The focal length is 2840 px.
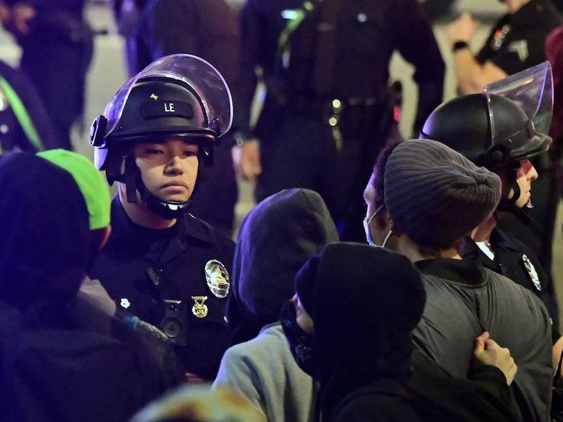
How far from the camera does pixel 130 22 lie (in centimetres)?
1600

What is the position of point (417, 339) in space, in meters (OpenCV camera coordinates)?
(0.33, 0.31, 6.92)

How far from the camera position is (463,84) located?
13.8 m

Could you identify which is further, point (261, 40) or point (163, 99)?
point (261, 40)

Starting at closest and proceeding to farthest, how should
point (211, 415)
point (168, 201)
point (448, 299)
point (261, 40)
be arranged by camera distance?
point (211, 415), point (448, 299), point (168, 201), point (261, 40)

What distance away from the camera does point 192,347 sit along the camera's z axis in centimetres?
847

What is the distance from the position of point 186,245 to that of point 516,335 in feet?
5.55

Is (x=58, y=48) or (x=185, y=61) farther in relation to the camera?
(x=58, y=48)

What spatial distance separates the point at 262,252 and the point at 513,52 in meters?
6.91

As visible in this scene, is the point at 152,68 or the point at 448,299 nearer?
the point at 448,299

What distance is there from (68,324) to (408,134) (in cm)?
1430

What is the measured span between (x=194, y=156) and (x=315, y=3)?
5.55 meters

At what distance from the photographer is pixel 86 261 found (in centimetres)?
634

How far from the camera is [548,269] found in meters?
12.9

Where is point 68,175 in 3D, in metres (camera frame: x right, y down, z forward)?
(-0.47, -0.08, 6.27)

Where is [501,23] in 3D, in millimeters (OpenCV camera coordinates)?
(1108, -946, 14324)

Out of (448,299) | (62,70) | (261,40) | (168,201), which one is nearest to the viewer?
(448,299)

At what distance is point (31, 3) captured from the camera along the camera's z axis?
17309mm

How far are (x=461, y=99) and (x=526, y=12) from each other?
215 inches

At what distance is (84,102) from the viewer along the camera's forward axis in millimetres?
17958

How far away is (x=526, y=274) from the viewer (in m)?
8.67

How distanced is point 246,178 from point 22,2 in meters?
3.37

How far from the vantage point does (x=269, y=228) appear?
24.1ft
